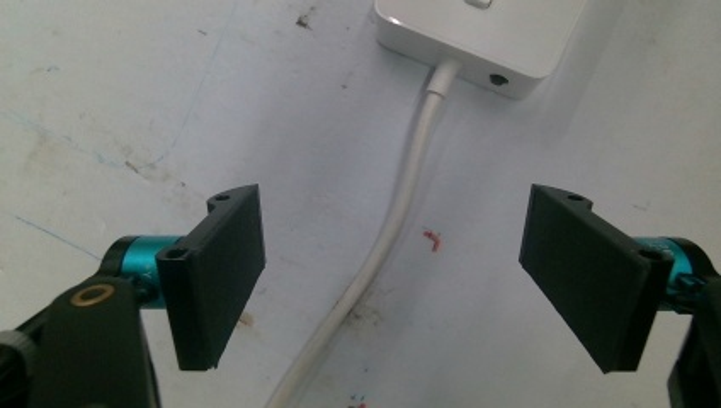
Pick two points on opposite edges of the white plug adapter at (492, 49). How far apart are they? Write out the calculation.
Physical size ~ 8.0 cm
Edge pixels: (390, 49), (563, 49)
Size in pixels = 563 - 390 = 173 px
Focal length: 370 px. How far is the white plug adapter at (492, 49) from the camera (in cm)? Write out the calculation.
Depth = focal length * physical size / size in pixels = 370 * 8.0 / 173 = 17.1 cm
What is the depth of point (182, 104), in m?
0.206
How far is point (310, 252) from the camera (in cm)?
19.6
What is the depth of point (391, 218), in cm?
19.0
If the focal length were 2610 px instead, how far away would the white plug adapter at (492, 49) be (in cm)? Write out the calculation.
Depth = focal length * physical size / size in pixels = 2610 * 8.0 / 173 = 120.7 cm
